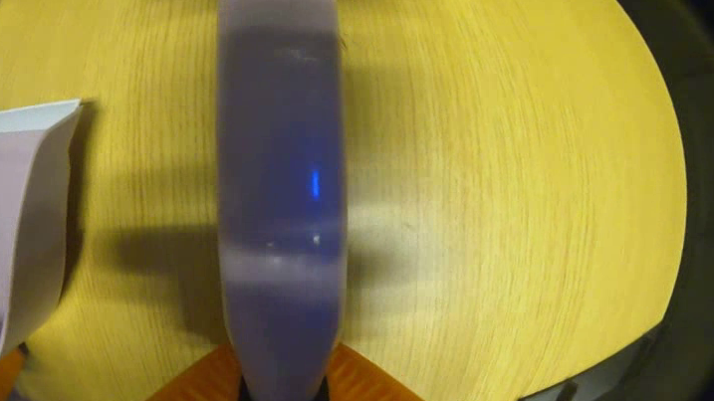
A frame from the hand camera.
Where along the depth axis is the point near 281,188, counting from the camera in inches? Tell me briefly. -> Depth: 3.3 inches.
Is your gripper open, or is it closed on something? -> Closed on an object
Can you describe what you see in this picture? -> A long, smooth, bluish-grey object is held up close between orange gripper fingers above a yellow wood-grain table with a curved edge, with a pale object off to the left.
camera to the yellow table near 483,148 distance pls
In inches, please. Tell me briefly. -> Close to 5.8 inches.
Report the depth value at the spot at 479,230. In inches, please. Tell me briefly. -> 5.9 inches or so.
